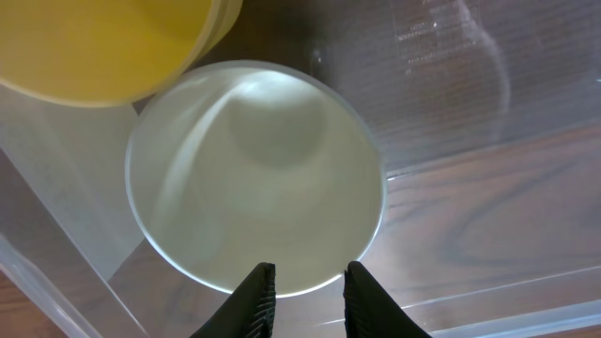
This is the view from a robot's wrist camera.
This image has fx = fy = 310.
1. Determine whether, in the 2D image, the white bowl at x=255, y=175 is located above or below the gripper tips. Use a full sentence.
The white bowl at x=255, y=175 appears above the gripper tips in the 2D image.
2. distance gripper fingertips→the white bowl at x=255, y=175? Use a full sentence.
Right now, the white bowl at x=255, y=175 is 3.3 inches from the gripper tips.
